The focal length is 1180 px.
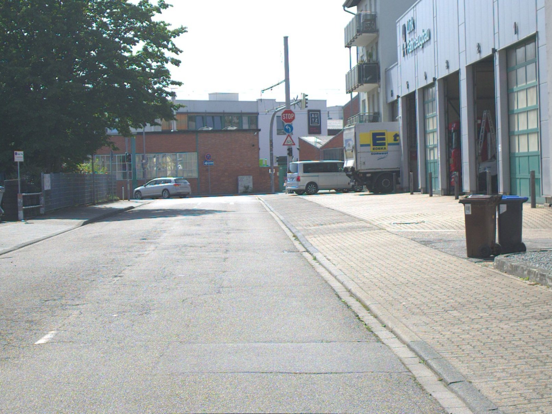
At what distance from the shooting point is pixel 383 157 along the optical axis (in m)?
60.4

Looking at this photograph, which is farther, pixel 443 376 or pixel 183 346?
pixel 183 346

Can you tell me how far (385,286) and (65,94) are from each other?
36656 millimetres

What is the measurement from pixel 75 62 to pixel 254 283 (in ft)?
110

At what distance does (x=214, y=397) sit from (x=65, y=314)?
527cm

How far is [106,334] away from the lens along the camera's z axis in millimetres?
11278

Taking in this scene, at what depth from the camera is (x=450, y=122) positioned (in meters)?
48.3

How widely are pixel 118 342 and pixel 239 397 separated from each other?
9.61 feet

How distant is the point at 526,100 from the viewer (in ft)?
120

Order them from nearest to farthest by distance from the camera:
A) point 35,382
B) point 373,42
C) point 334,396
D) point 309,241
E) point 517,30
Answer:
point 334,396 → point 35,382 → point 309,241 → point 517,30 → point 373,42

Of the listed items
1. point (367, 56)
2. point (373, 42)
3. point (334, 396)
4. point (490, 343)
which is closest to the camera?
point (334, 396)

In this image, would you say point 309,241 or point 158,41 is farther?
point 158,41

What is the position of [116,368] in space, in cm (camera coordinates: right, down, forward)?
(-127, 128, 939)

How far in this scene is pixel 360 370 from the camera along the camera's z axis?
30.2ft

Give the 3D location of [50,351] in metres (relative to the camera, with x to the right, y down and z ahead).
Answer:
(-1.98, 1.26, 10.33)

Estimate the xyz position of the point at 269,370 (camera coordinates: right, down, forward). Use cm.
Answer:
(-5, 126, 915)

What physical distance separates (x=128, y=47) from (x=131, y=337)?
129ft

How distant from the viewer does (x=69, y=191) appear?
4833 cm

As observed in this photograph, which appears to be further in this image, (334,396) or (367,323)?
(367,323)

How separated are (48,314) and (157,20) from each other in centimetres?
4091

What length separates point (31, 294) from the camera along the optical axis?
15.2m

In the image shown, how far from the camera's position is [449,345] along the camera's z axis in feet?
33.3

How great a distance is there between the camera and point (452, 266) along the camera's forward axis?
652 inches
